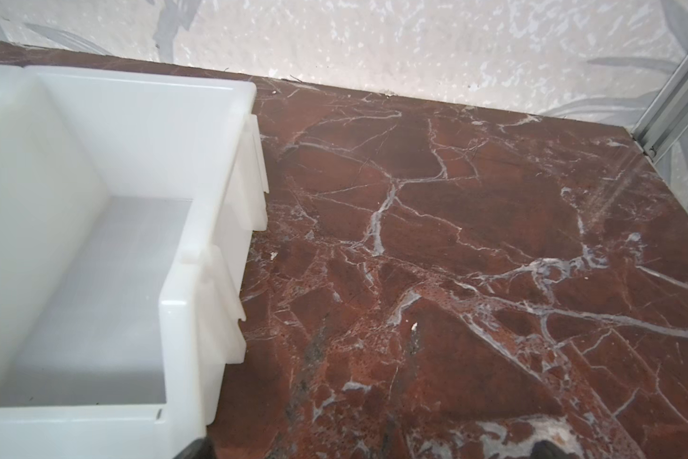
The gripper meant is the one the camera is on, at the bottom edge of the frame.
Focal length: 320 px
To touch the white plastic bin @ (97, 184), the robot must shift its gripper 18 cm to the left, 4 cm up and 15 cm forward.
